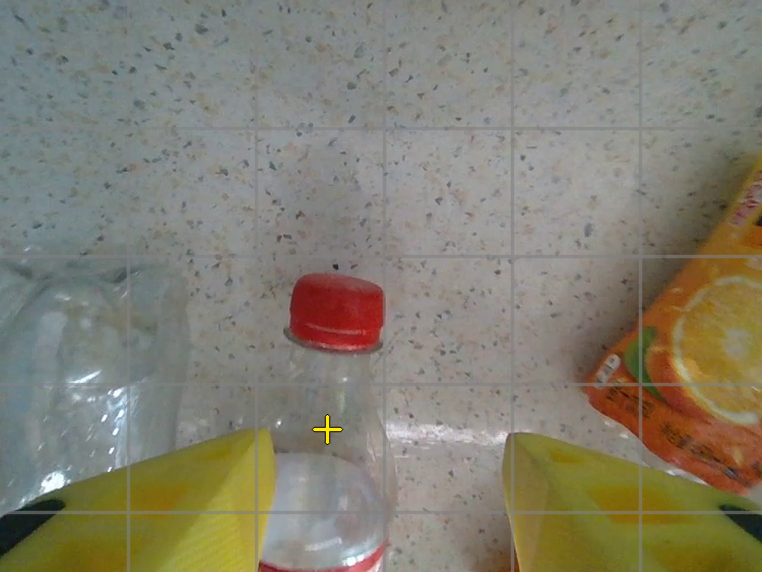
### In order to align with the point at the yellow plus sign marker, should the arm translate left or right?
left

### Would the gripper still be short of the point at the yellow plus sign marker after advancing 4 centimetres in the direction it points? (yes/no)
yes

